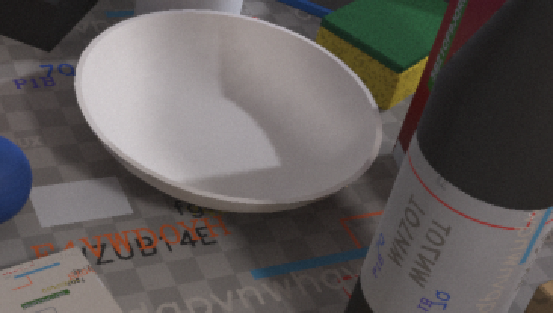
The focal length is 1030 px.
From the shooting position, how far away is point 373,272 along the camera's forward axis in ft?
1.321

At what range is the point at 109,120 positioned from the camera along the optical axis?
500 mm

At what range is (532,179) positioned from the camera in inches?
13.52

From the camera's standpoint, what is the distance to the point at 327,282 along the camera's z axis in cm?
47.0

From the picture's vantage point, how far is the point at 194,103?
0.542 metres

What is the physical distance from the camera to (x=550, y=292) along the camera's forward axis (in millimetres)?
405

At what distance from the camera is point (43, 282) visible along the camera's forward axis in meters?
0.420
